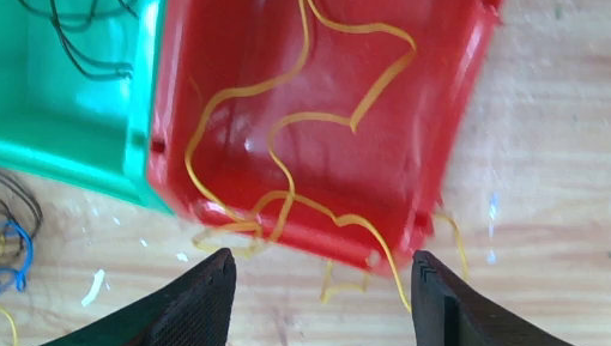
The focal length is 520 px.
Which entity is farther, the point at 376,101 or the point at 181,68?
the point at 376,101

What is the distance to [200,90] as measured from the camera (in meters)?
0.230

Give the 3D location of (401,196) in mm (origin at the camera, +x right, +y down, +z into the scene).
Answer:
(54, 13, 284)

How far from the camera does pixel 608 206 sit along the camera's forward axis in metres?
0.265

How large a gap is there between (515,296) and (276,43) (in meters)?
0.198

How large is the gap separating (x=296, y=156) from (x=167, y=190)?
0.082m

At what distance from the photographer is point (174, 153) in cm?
22.4

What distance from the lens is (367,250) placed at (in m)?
0.256

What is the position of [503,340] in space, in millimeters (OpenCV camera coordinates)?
(32, 27, 79)

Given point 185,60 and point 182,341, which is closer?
point 182,341

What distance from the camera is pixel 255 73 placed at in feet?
0.917

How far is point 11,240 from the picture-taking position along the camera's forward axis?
34.5 cm

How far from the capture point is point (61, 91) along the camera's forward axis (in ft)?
0.998

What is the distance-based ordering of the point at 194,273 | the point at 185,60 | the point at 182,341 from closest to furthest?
the point at 182,341 < the point at 194,273 < the point at 185,60

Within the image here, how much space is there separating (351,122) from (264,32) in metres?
0.065

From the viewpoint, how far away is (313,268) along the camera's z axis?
0.313m

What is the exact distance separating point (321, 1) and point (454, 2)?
0.066 m

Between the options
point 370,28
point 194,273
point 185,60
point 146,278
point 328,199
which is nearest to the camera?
point 194,273

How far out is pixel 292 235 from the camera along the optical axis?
0.852ft

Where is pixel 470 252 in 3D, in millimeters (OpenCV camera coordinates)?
(95, 46, 289)

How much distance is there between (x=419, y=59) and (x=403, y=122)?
0.034 metres

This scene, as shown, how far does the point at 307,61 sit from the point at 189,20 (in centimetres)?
8.3

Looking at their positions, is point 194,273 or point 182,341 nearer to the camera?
point 182,341
